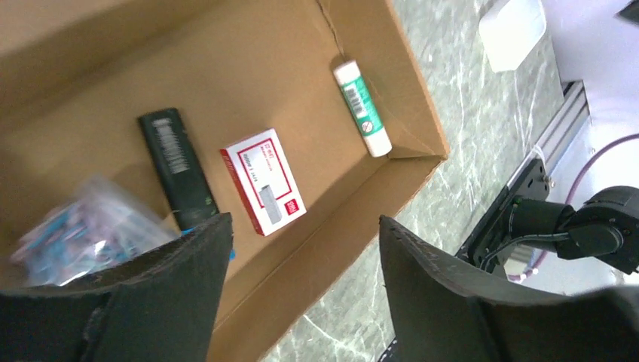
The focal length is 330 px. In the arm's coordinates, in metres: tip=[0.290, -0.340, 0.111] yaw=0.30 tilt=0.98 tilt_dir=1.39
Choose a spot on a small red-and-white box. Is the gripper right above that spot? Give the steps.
Small red-and-white box: at (256, 162)
Where the gripper would land: (232, 199)
Offset right in the image ≈ 0.012 m
Offset up in the image ≈ 0.027 m
Image right, in the arm's axes = (cos(yaw), sin(yaw)) = (cos(0.30), sin(0.30)) = (0.955, 0.296)
Image up, in the arm's axes = (-sin(yaw), cos(yaw)) = (-0.296, 0.955)
Move = offset right × image right + offset up × image up = 0.012 × (0.955, 0.296) + 0.027 × (-0.296, 0.955) = (0.003, 0.029) m
Goal = tip + move = (0.290, -0.340) + (0.003, 0.029) = (0.293, -0.311) m
Distance to move = √(0.003² + 0.029²) = 0.029 m
Lined up (within 0.02 m)? 0.029 ≥ 0.02, so no
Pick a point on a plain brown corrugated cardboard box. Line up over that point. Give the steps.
Plain brown corrugated cardboard box: at (99, 67)
Where the gripper would land: (232, 199)
Offset right in the image ≈ -0.077 m
Offset up in the image ≈ 0.079 m
Image right, in the arm's axes = (cos(yaw), sin(yaw)) = (cos(0.30), sin(0.30)) = (0.955, 0.296)
Image up, in the arm's axes = (-sin(yaw), cos(yaw)) = (-0.296, 0.955)
Move = offset right × image right + offset up × image up = -0.077 × (0.955, 0.296) + 0.079 × (-0.296, 0.955) = (-0.097, 0.053) m
Goal = tip + move = (0.290, -0.340) + (-0.097, 0.053) = (0.193, -0.287) m
Distance to move = √((-0.097)² + 0.053²) = 0.111 m
Already lined up (within 0.02 m)? 0.111 ≥ 0.02, so no
